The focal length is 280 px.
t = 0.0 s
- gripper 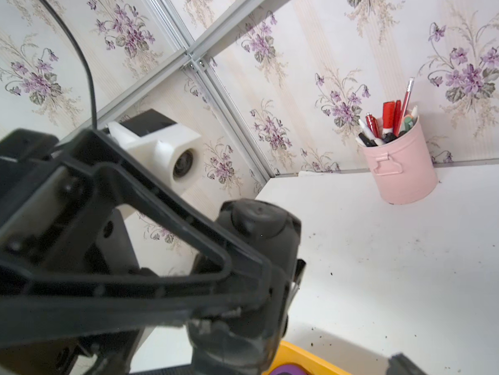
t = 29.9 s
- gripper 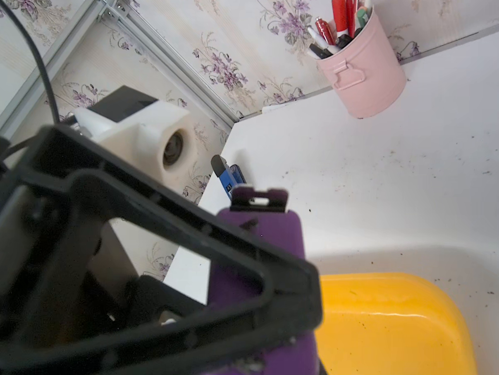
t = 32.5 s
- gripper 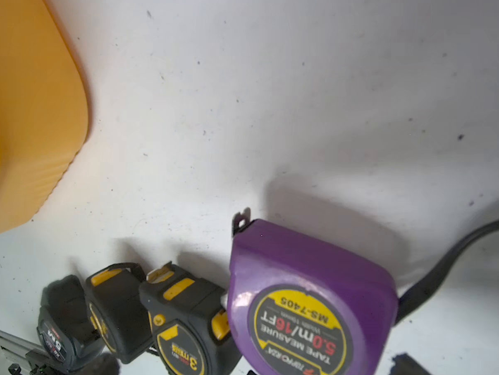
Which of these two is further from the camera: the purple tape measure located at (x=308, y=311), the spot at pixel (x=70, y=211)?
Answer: The spot at pixel (x=70, y=211) lies farther out.
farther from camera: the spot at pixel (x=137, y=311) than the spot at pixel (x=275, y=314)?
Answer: Yes
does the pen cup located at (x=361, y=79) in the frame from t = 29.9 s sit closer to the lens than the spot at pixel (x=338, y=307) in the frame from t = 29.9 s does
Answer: No
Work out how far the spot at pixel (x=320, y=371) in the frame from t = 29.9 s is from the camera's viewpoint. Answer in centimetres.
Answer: Estimated at 7.8 cm.
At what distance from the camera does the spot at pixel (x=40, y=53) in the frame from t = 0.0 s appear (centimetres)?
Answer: Somewhere near 57.3 cm.
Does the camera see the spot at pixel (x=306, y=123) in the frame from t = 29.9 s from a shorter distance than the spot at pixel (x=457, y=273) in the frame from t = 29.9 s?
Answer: No
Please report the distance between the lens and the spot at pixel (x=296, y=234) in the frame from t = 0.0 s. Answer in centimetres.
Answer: It's 12.2 cm away.
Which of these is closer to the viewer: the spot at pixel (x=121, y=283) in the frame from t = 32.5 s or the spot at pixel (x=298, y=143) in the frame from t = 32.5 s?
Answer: The spot at pixel (x=298, y=143) in the frame from t = 32.5 s is closer.
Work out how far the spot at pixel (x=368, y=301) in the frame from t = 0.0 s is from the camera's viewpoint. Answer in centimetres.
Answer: Estimated at 38.0 cm.
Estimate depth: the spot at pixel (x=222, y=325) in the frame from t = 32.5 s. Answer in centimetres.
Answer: That's 14.1 cm.
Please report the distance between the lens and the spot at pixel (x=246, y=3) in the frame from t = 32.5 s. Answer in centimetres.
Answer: About 12.5 cm.
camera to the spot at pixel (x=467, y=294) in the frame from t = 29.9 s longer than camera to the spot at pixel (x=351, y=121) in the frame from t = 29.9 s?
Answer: No
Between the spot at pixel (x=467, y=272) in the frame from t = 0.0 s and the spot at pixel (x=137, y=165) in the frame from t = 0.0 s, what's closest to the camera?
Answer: Looks like the spot at pixel (x=137, y=165) in the frame from t = 0.0 s.
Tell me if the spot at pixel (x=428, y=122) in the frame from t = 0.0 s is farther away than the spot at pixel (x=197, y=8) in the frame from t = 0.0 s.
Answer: No
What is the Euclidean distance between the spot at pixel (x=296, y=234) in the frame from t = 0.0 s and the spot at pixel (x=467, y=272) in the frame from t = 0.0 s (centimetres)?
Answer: They're about 33.8 cm apart.
